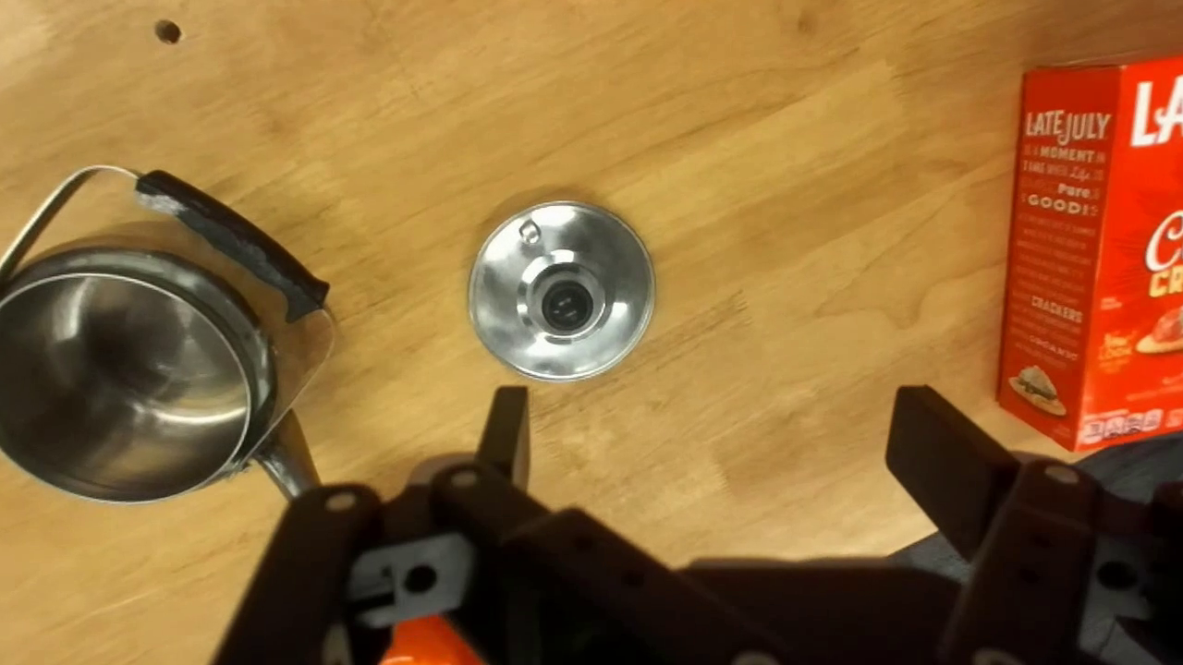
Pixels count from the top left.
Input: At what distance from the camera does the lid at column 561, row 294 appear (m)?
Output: 0.351 m, roughly.
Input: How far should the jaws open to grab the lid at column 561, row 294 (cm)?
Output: The lid at column 561, row 294: about 9.7 cm.
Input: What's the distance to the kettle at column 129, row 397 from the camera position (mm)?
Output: I'd say 325 mm.
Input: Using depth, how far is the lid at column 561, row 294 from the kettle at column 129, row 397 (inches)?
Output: The distance is about 8.4 in.
